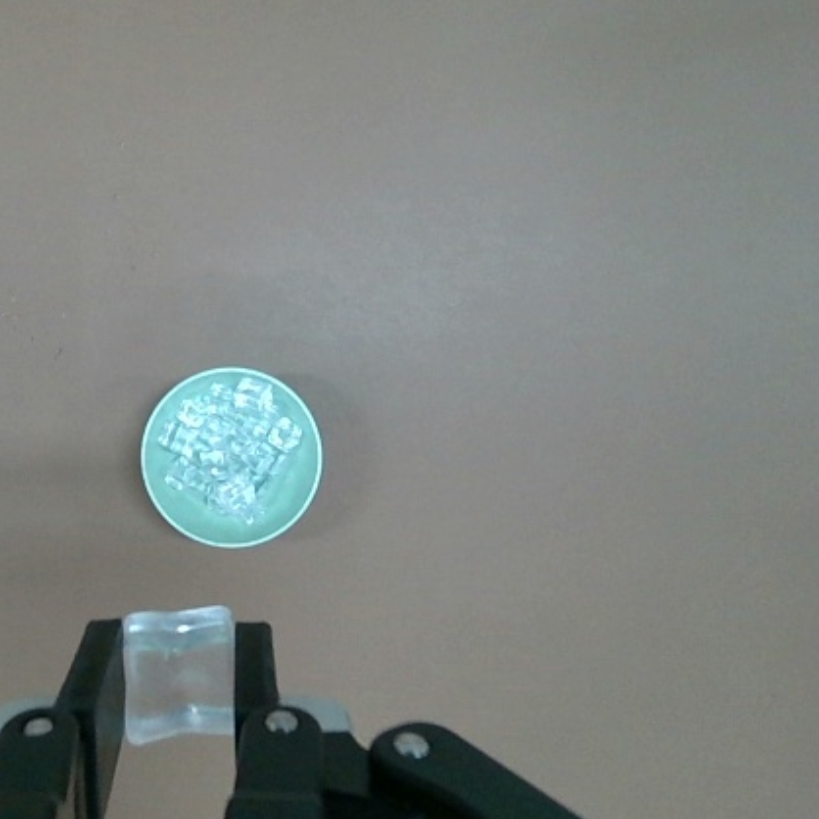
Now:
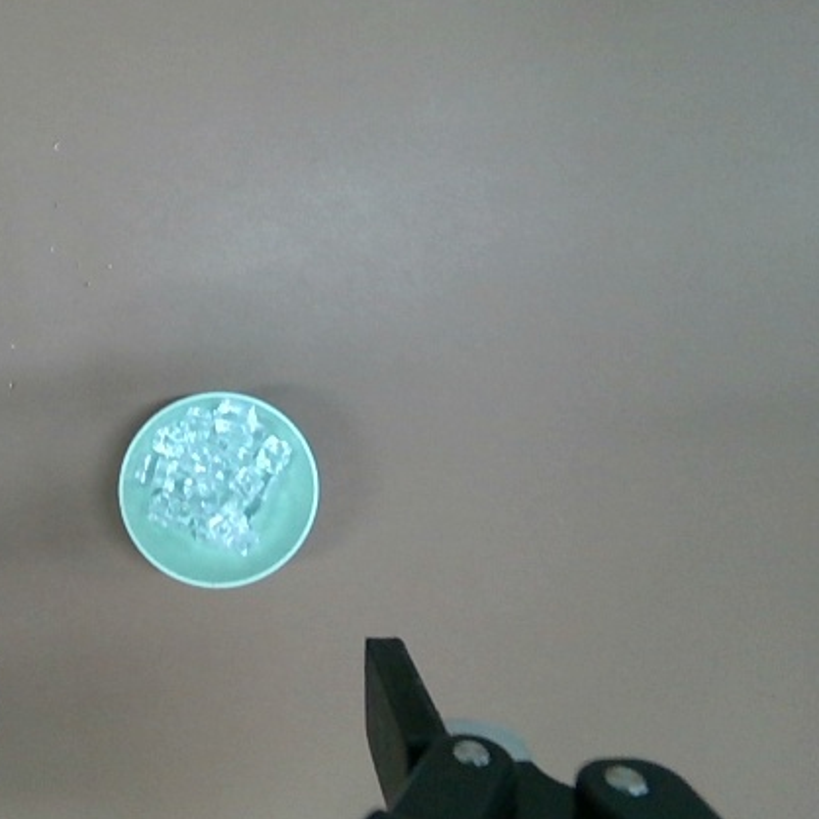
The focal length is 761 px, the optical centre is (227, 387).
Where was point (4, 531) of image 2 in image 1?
[37, 481]
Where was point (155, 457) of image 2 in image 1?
[178, 424]
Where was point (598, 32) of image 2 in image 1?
[613, 84]
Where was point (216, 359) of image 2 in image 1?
[242, 345]
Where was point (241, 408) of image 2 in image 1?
[260, 387]
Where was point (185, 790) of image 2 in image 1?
[173, 747]
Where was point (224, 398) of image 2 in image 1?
[244, 375]
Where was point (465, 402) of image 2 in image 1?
[467, 407]
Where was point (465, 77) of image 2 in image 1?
[488, 115]
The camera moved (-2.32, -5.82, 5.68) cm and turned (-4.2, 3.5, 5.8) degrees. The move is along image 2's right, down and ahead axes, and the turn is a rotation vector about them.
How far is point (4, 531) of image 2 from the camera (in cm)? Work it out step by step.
Match in image 1: (37, 481)
Lens distortion: small
Corrected for the turn = (37, 481) rotated by (4.2, -3.5, -5.8) degrees = (-4, 447)
Disparity in y = 447 − 531 = -84 px
Pixels from centre = 447 − 387 = 60 px
Depth = (focal length × move down − pixels from centre × move ahead) / disparity = (761 × (-5.82) − 60 × 5.68) / (-84) = (-4429.02 − 340.8) / (-84) = -4769.82 / (-84) = 56.8 cm
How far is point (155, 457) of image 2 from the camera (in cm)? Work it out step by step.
Match in image 1: (178, 424)
Lens distortion: small
Corrected for the turn = (178, 424) rotated by (4.2, -3.5, -5.8) degrees = (132, 375)
Disparity in y = 375 − 457 = -82 px
Pixels from centre = 375 − 387 = -12 px
Depth = (focal length × move down − pixels from centre × move ahead) / disparity = (761 × (-5.82) − (-12) × 5.68) / (-82) = (-4429.02 − (-68.16)) / (-82) = -4360.86 / (-82) = 53.2 cm
